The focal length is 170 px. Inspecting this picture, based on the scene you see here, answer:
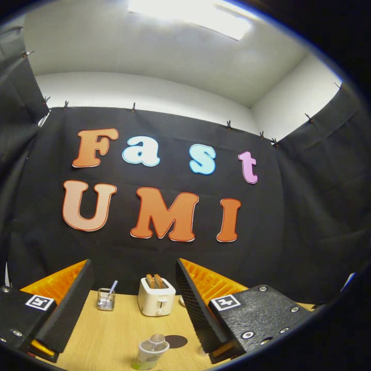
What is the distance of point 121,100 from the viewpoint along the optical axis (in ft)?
4.984

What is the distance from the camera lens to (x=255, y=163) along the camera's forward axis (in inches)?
48.55

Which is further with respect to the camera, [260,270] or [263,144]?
[263,144]

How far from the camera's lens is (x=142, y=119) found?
1.064 m

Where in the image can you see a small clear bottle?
(150, 353)

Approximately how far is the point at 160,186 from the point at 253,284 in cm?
98.9

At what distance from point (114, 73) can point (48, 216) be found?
225.1 centimetres

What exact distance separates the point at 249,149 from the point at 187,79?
160.8 centimetres

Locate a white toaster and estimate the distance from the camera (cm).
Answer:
[156,298], 45.7 cm

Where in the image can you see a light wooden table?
[111, 334]

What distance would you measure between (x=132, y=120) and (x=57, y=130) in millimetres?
531

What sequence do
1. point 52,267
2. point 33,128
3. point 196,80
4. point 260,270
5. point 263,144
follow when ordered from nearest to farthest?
1. point 52,267
2. point 33,128
3. point 260,270
4. point 263,144
5. point 196,80

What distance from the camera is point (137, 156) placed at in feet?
2.999

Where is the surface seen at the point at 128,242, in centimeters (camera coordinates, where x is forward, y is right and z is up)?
(72.8, -25.9, -31.6)

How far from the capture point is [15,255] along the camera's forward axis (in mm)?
454

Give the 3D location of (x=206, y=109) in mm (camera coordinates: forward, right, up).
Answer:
(1940, 334, 1085)

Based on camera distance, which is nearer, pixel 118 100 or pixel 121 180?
pixel 121 180

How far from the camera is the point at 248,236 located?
98.6 cm

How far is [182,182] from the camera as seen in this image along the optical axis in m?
0.931

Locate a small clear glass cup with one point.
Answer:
(105, 300)

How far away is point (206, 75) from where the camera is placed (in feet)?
6.239

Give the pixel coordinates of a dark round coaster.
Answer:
(176,341)
